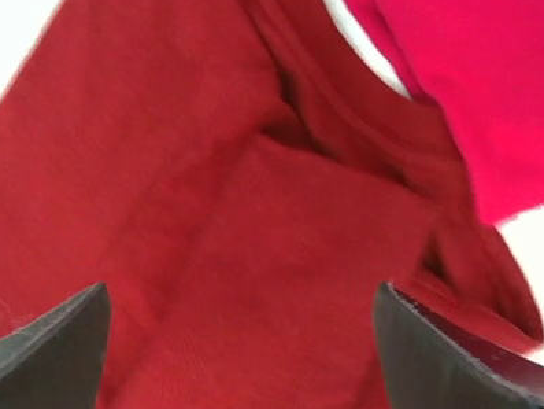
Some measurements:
**Tell me the distance between the camera and pixel x=230, y=376.
Options: 179 millimetres | 351 millimetres | 250 millimetres | 491 millimetres**
250 millimetres

**I need the depth offset of pixel x=443, y=276 relative to pixel x=509, y=44, please.
Options: 11 millimetres | 19 millimetres | 32 millimetres**
32 millimetres

**depth from camera for pixel x=461, y=196
Options: 214 millimetres | 125 millimetres**
214 millimetres

**How far from the camera would you say pixel x=269, y=207 is?
Options: 234 millimetres | 706 millimetres | 406 millimetres**
234 millimetres

